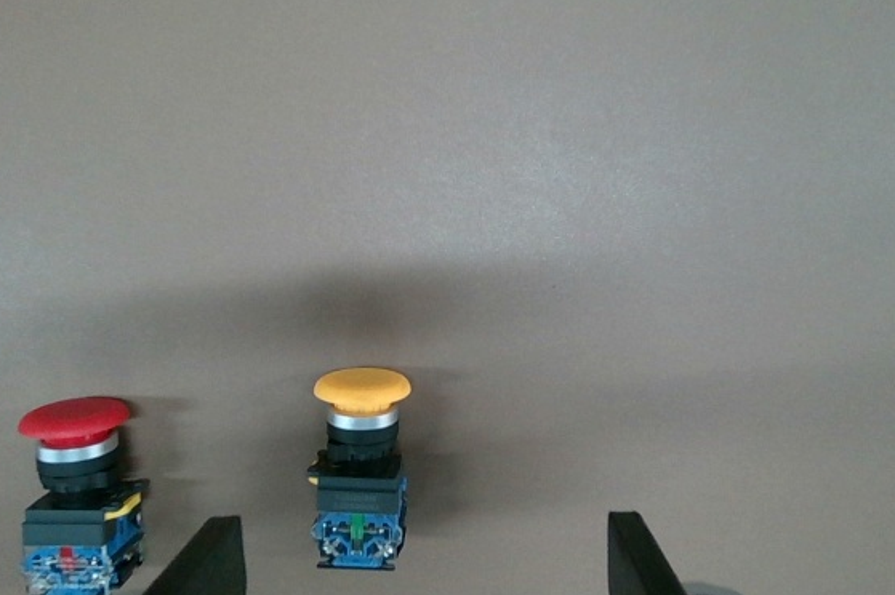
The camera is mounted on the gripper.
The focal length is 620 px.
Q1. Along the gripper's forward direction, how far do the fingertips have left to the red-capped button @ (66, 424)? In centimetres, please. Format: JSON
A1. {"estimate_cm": 8.2}

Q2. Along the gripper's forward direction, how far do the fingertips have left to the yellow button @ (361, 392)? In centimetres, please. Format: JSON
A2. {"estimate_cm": 8.5}

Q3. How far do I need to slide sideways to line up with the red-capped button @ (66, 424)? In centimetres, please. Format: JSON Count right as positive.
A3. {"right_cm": -14.7}

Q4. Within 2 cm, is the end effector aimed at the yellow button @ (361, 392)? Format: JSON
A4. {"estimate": false}

